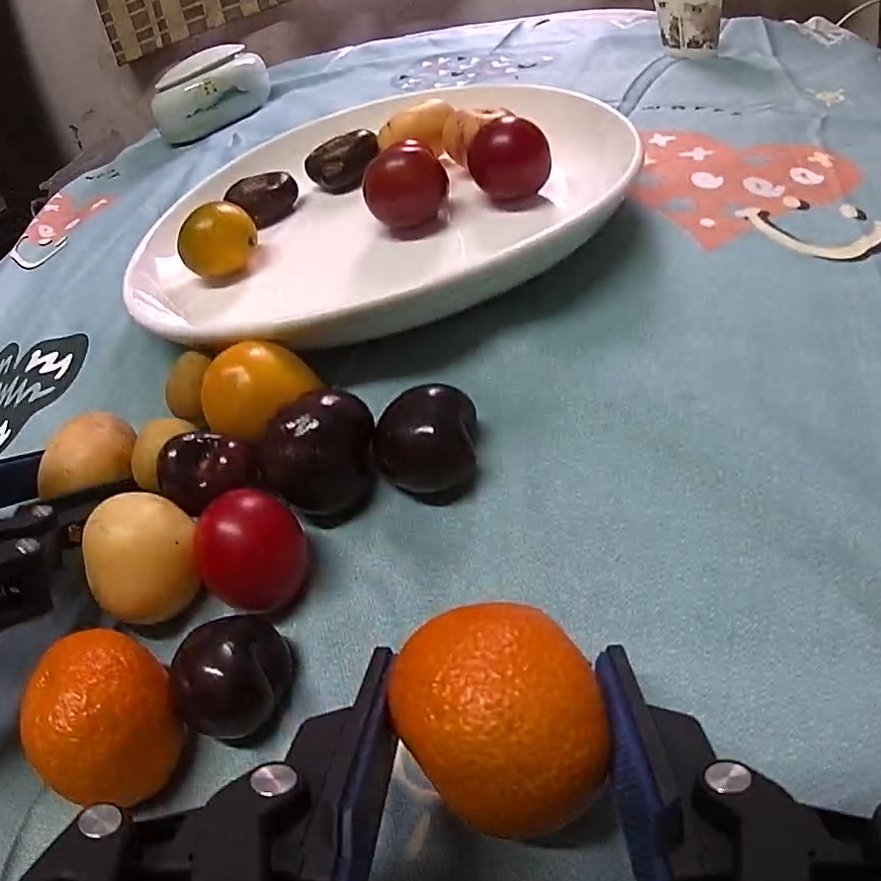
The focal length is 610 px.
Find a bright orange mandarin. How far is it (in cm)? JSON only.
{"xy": [500, 719], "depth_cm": 8.9}
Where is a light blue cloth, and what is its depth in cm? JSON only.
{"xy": [808, 478], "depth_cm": 15.4}
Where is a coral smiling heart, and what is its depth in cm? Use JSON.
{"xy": [748, 185], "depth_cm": 25.5}
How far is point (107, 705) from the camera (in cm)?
11.1
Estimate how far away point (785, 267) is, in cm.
21.3
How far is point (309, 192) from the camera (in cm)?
30.8
